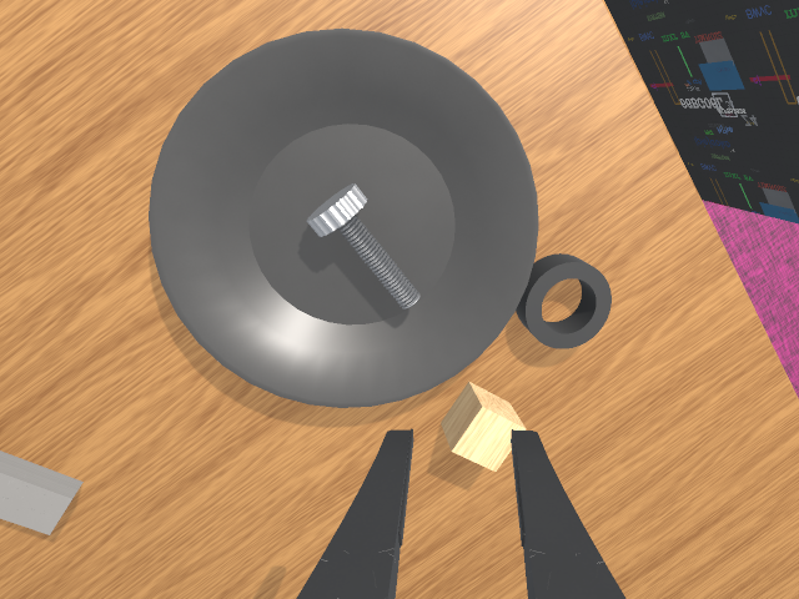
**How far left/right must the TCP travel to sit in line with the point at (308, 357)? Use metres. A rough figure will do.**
0.08 metres left

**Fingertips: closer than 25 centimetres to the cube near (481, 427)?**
yes

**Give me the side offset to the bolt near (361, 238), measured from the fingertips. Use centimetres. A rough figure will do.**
5 centimetres left

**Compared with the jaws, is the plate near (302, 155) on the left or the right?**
left

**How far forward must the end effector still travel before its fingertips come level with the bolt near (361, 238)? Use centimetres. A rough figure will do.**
13 centimetres

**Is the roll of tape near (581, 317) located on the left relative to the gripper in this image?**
no

